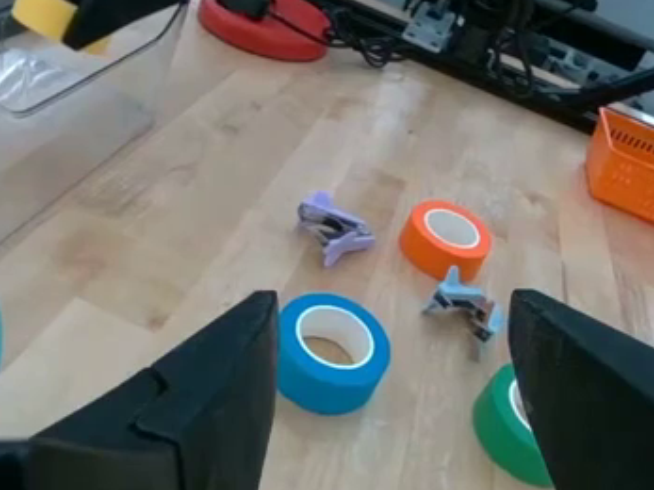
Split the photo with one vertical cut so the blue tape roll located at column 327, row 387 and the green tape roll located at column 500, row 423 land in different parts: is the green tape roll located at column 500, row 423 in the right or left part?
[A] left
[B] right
B
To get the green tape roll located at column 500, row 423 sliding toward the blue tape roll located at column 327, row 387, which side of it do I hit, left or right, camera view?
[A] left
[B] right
B
